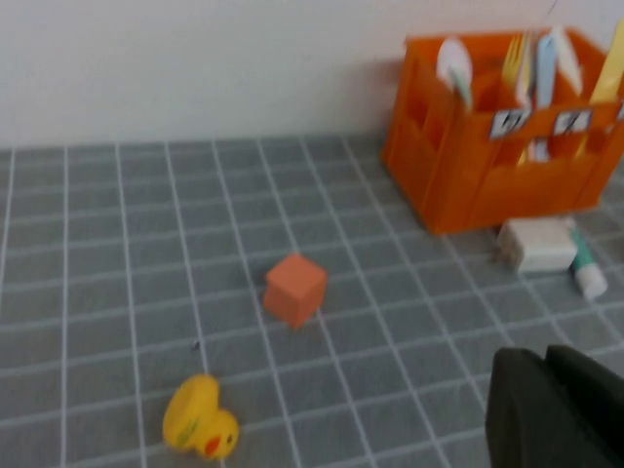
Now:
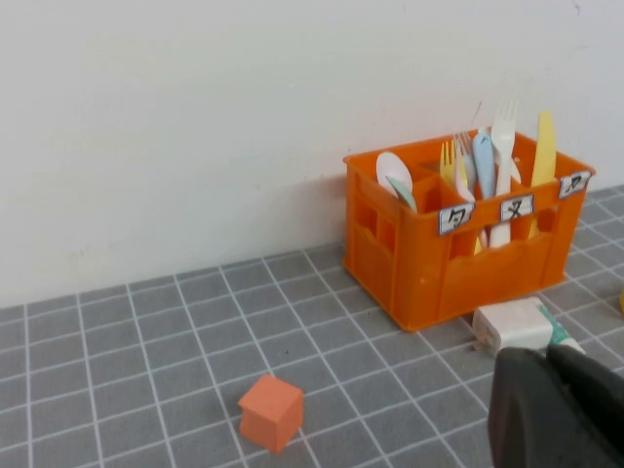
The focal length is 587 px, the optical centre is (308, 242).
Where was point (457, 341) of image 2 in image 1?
[481, 251]
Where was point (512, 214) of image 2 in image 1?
[565, 128]
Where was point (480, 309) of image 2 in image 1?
[510, 222]
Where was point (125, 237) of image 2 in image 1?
[168, 94]
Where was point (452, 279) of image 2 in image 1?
[490, 189]
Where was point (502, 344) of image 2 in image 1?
[524, 262]
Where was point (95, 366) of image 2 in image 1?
[130, 218]
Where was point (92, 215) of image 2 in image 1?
[137, 67]
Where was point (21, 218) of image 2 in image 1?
[68, 60]
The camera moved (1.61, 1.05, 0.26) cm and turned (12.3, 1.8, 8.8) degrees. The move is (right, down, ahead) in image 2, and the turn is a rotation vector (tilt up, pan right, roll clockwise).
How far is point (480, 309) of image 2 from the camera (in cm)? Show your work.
Same point in image 1: (510, 222)
Lens distortion: small
With the camera's turn undone = (510, 222) rotated by (-12.3, -1.8, -8.8) degrees = (496, 319)
Disparity in x = 496 - 480 = 16 px
Pixels from centre = 496 - 308 = 188 px
Depth = (focal length × move right - pixels from centre × move ahead) / disparity = (587 × 1.61 - 188 × 0.26) / 16 = (945.07 - 48.88) / 16 = 896.19 / 16 = 56.0 cm
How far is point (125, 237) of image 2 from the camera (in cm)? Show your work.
Same point in image 1: (168, 94)
Lens distortion: small
With the camera's turn undone = (168, 94) rotated by (-12.3, -1.8, -8.8) degrees = (141, 246)
Disparity in x = 141 - 125 = 16 px
Pixels from centre = 141 - 308 = -167 px
Depth = (focal length × move right - pixels from centre × move ahead) / disparity = (587 × 1.61 - (-167) × 0.26) / 16 = (945.07 - (-43.42)) / 16 = 988.49 / 16 = 61.8 cm
